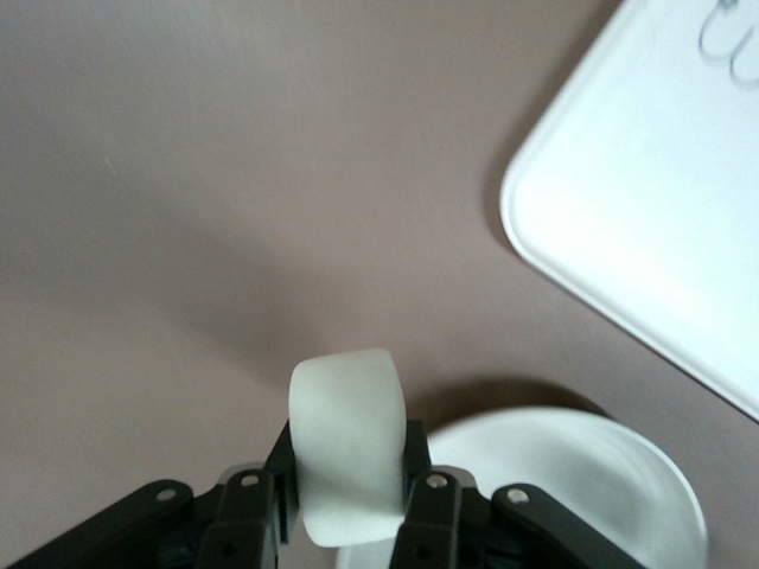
Operator: With the gripper opened to 5 cm, will the bun fit between the fingers? Return a boolean.
Robot: true
Operator: Which sits closer to the camera, the tray or the plate, in this frame? Tell me briefly.
Robot: The tray.
Operator: From end to end, how long is the bun? (in centimeters) Round it. Tell me briefly.
Robot: It's 6 cm long.
